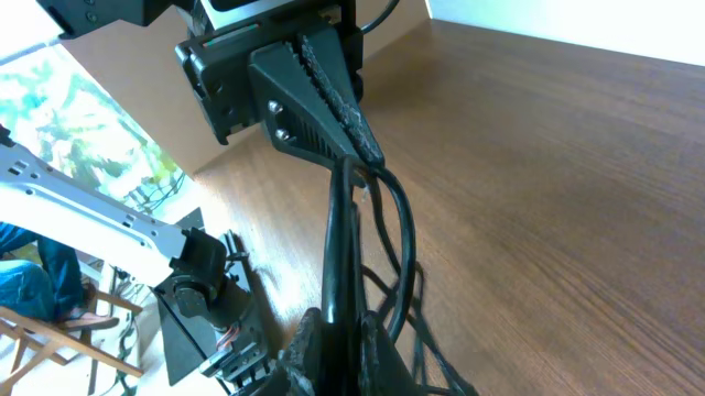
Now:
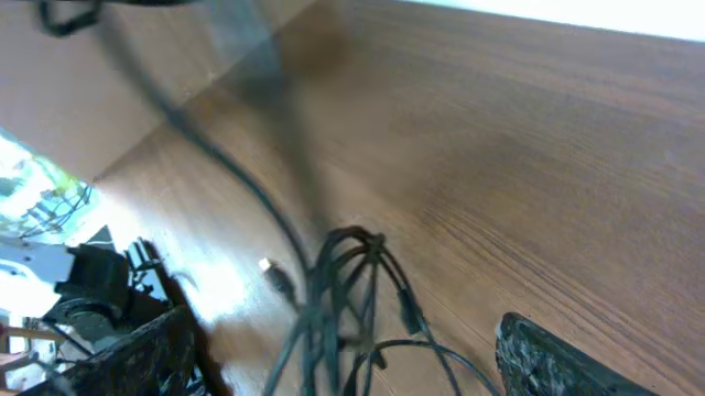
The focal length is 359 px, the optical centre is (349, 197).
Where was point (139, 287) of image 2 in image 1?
[227, 275]
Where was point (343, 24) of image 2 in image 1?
[442, 52]
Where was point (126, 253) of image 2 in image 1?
[221, 242]
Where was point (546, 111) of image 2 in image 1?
[669, 159]
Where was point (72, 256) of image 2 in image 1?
[184, 237]
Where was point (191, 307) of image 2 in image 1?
[269, 302]
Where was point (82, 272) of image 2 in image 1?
[191, 252]
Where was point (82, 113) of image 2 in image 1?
[196, 112]
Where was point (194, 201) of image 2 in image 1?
[282, 204]
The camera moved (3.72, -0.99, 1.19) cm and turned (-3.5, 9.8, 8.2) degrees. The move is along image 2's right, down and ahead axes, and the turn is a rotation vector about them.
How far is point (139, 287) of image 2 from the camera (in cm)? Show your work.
Same point in image 1: (227, 275)
Lens distortion: small
Corrected for the turn = (227, 275) rotated by (3.5, -9.8, -8.2) degrees = (168, 279)
Parallax in x = 168 - 139 = 29 px
Pixels from centre = 168 - 349 = -181 px
Depth = (focal length * move right - pixels from centre * move ahead) / parallax = (359 * 3.72 - (-181) * 1.19) / 29 = (1335.48 - (-215.39)) / 29 = 1550.87 / 29 = 53.5 cm
